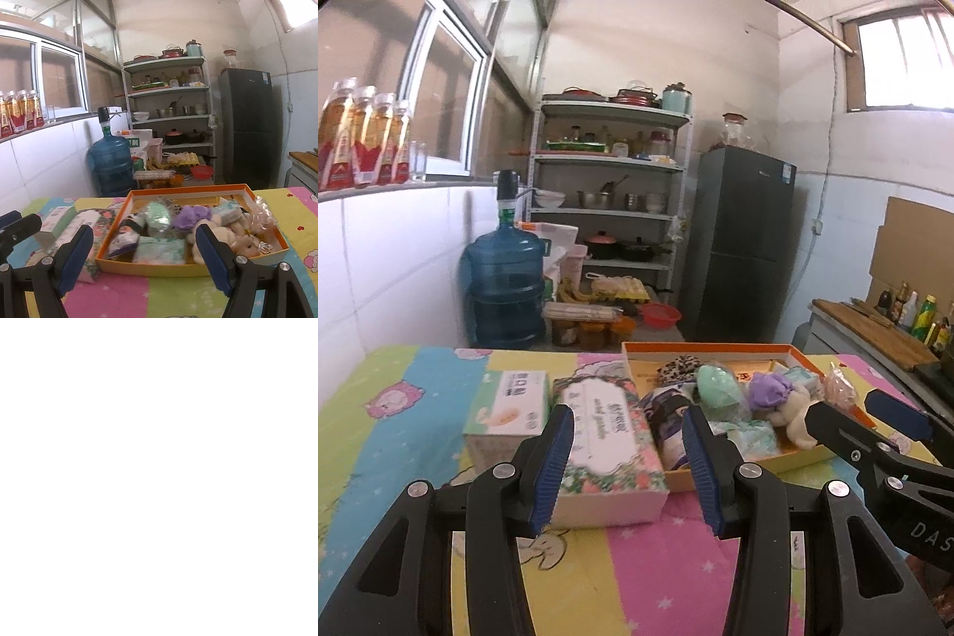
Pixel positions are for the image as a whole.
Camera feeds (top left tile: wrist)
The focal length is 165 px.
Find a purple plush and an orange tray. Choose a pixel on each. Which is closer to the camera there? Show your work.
Purple plush: at (191, 216), depth ≈ 22.4 cm
Orange tray: at (268, 259), depth ≈ 16.8 cm
Comparison: 16.8 < 22.4
Closer: orange tray
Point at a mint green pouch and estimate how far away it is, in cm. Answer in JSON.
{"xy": [159, 218], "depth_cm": 26.0}
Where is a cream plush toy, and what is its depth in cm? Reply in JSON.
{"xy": [230, 238], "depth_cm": 18.6}
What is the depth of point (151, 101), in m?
2.037
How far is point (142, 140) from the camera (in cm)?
135.3
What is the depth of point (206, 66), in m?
1.421
